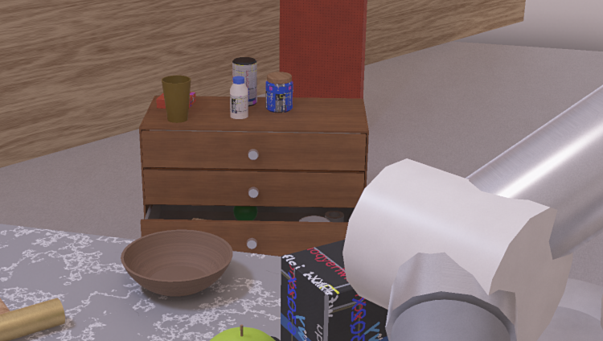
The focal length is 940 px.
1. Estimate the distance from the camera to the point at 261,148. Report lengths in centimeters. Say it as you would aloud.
two hundred thirty-eight centimetres
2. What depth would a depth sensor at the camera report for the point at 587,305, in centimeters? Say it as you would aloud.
ninety-six centimetres
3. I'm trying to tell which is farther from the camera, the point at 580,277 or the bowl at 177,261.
the point at 580,277
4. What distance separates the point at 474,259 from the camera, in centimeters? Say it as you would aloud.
fifty-six centimetres
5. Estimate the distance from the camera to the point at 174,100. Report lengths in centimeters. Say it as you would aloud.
two hundred thirty-eight centimetres
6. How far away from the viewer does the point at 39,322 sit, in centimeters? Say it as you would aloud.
ninety centimetres
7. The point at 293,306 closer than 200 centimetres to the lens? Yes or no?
yes
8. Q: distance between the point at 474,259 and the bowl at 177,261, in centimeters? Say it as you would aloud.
fifty-four centimetres
